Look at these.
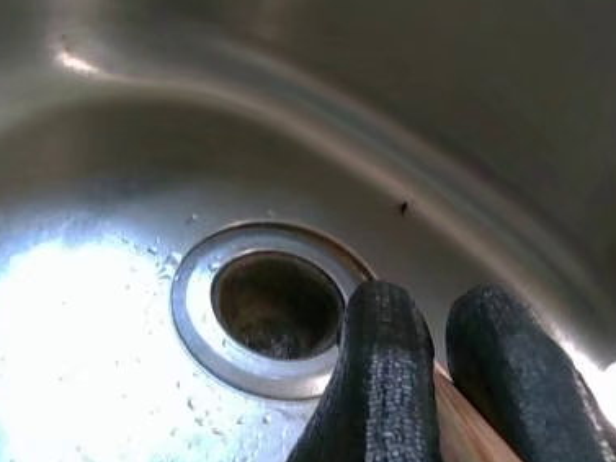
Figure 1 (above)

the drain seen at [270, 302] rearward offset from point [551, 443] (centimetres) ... 26.7
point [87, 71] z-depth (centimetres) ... 36.3
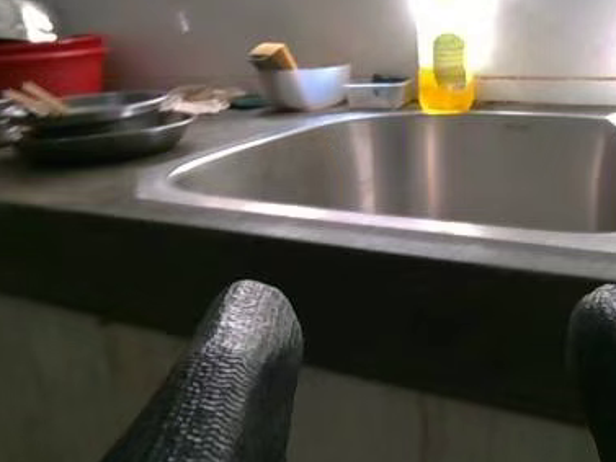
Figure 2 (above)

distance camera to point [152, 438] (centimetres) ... 6.4
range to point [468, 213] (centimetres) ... 82.9
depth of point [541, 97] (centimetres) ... 81.6
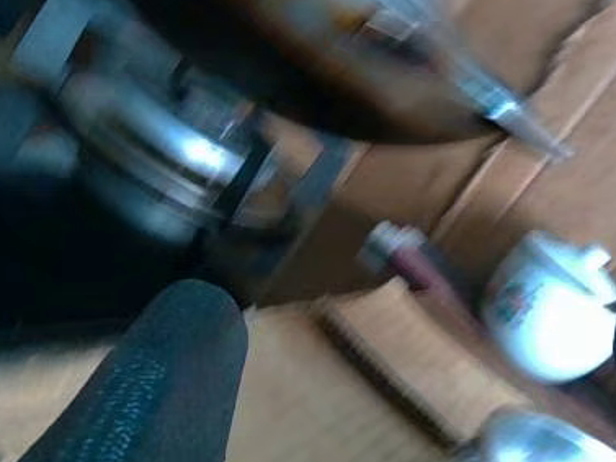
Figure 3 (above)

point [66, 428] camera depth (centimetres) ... 6.5
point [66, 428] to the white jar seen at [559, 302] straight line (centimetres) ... 47.2
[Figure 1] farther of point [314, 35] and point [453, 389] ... point [314, 35]
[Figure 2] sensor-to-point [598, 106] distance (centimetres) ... 77.8
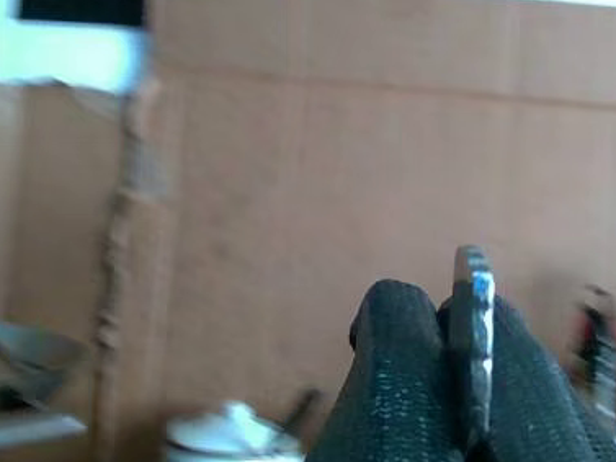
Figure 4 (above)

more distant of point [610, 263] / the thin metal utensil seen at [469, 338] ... point [610, 263]
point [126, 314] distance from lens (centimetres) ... 66.0
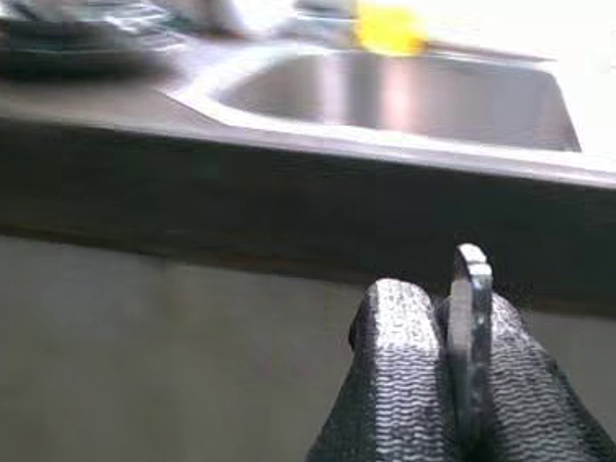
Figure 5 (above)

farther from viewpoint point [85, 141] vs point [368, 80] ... point [368, 80]
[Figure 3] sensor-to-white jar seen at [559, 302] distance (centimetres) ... 48.5
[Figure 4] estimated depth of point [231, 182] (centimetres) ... 66.8
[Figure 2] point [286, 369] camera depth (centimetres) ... 8.9
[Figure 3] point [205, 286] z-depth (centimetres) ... 9.8
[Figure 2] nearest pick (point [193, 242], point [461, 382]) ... point [461, 382]
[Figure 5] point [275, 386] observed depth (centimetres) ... 48.8
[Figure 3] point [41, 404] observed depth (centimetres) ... 18.4
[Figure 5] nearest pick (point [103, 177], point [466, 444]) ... point [466, 444]
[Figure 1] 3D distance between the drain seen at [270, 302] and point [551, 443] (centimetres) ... 27.1
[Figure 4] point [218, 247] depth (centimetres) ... 66.1
